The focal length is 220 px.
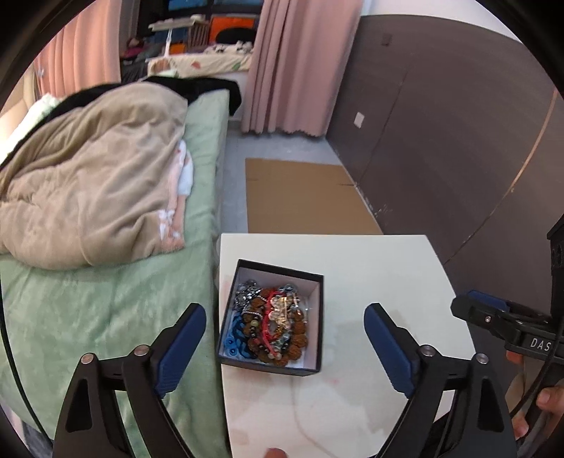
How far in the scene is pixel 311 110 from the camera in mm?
1414

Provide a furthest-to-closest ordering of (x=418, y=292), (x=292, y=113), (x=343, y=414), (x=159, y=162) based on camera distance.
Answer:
(x=292, y=113) > (x=159, y=162) > (x=418, y=292) > (x=343, y=414)

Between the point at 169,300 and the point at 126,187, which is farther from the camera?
the point at 126,187

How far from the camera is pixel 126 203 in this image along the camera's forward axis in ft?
0.91

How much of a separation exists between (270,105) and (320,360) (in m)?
1.61

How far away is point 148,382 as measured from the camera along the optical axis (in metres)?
0.05

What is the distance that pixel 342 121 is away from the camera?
1404mm

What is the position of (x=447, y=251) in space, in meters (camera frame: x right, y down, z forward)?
(0.637, 0.023, 0.672)

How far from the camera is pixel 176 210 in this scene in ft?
1.14

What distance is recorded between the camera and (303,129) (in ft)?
5.14

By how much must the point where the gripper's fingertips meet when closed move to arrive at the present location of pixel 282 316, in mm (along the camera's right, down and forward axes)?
(-1, 49, 114)

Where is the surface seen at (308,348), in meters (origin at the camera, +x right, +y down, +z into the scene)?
(0.029, 0.122, 0.234)

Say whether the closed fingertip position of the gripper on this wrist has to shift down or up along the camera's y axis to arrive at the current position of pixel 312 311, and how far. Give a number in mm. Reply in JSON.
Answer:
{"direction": "down", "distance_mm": 46}

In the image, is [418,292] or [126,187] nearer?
[126,187]

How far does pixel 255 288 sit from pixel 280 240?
0.359ft

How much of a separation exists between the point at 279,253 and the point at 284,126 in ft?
4.95

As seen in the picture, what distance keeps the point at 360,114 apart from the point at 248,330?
143.2 cm

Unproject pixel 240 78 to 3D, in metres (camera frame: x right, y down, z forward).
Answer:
(-0.309, -1.204, 1.200)

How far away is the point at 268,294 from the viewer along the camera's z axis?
0.26m

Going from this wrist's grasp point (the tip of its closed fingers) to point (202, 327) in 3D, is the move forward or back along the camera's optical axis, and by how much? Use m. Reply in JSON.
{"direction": "back", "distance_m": 0.029}

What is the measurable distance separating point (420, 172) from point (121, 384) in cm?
106.0

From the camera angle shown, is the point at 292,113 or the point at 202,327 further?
the point at 292,113

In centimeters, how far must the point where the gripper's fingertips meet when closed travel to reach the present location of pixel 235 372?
15.5

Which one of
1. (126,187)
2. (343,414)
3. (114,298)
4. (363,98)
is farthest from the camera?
(363,98)

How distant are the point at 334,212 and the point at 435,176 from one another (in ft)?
1.84

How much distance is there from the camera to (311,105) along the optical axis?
137.9cm

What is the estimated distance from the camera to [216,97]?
0.83m
